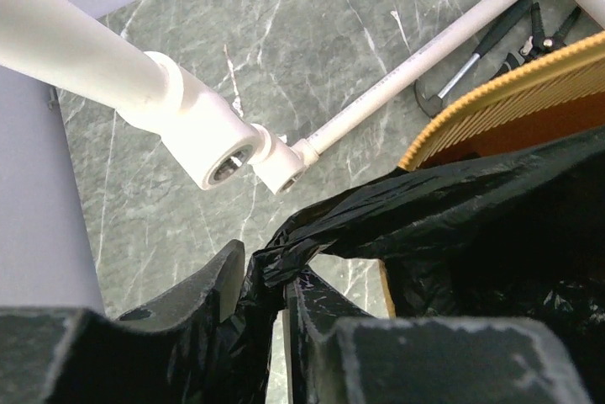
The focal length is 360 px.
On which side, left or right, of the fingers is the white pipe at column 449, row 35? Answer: right
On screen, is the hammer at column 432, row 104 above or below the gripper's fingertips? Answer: Above.
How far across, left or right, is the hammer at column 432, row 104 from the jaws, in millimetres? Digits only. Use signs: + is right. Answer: +187
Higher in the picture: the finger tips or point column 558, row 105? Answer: Point column 558, row 105.
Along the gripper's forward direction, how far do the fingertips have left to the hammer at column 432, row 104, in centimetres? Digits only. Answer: 27.9
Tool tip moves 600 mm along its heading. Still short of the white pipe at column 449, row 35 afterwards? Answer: No.
